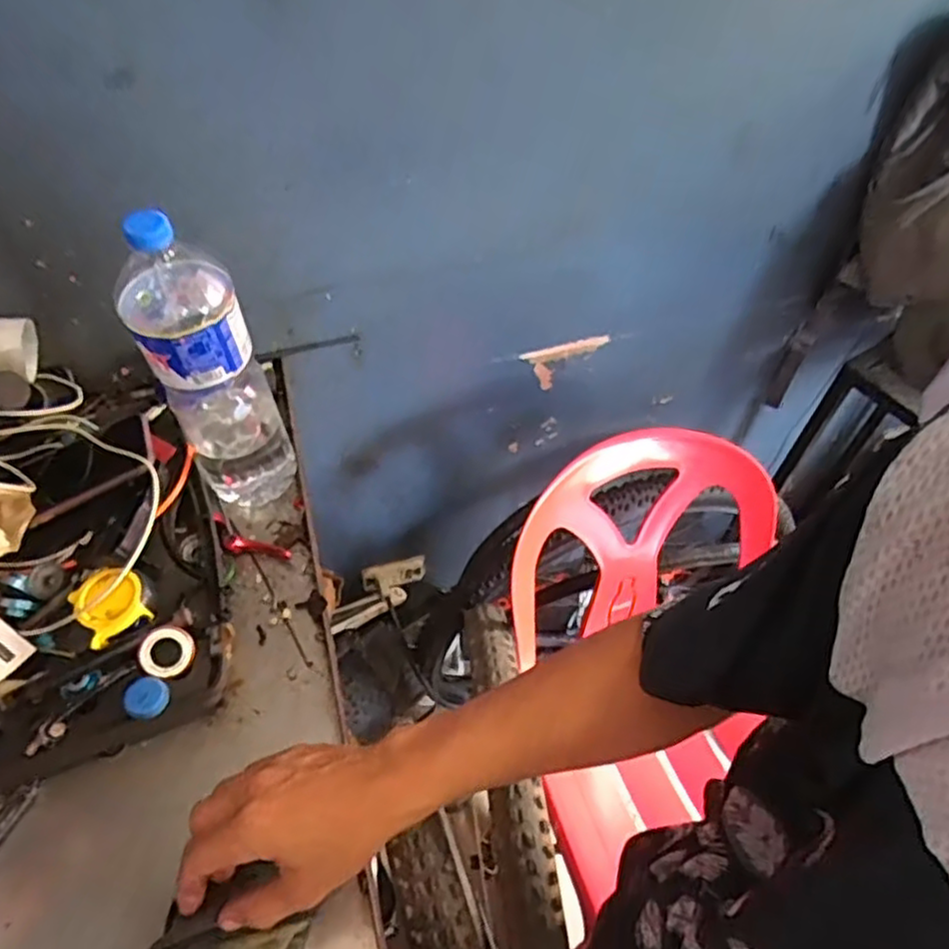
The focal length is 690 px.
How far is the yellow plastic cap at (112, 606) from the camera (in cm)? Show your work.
Edge pixels: (76, 621), (142, 582)
Real span ≈ 6.2 cm
Span in pixels = sqrt((142 - 76)^2 + (621 - 582)^2) = 77 px
Depth = focal length * real span / span in pixels = 690 * 6.2 / 77 = 55.6 cm
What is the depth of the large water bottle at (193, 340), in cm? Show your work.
Edge pixels: (128, 213), (280, 497)
Real span ≈ 28.6 cm
Span in pixels = sqrt((280 - 128)^2 + (497 - 213)^2) = 322 px
Depth = focal length * real span / span in pixels = 690 * 28.6 / 322 = 61.3 cm
